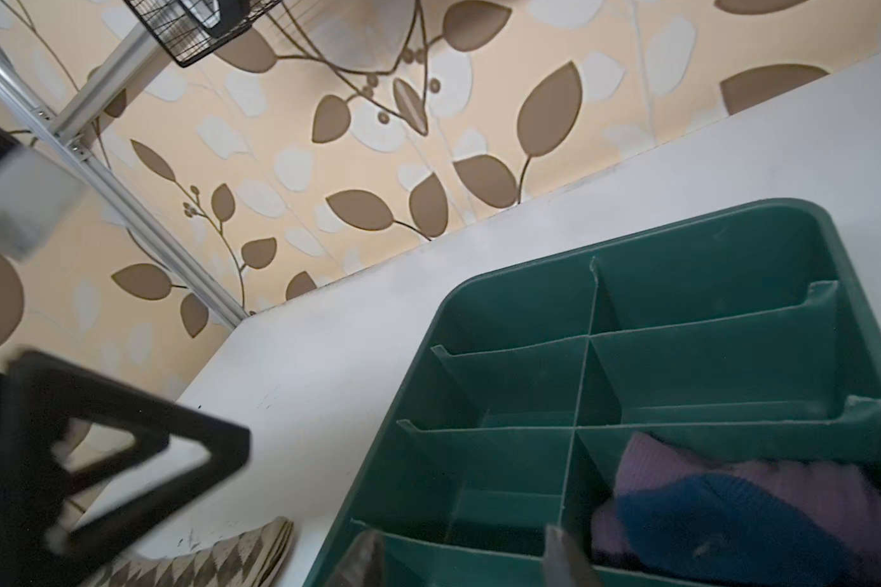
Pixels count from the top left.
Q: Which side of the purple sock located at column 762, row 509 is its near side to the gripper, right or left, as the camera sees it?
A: left
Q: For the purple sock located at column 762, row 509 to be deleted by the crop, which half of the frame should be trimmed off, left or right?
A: right
